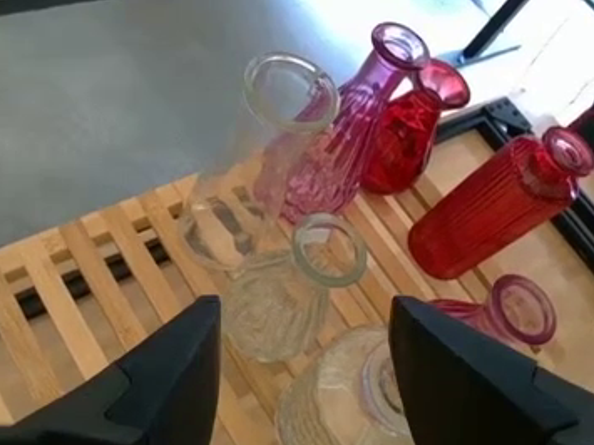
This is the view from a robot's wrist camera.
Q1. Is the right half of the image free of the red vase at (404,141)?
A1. no

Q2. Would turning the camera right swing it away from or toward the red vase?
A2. toward

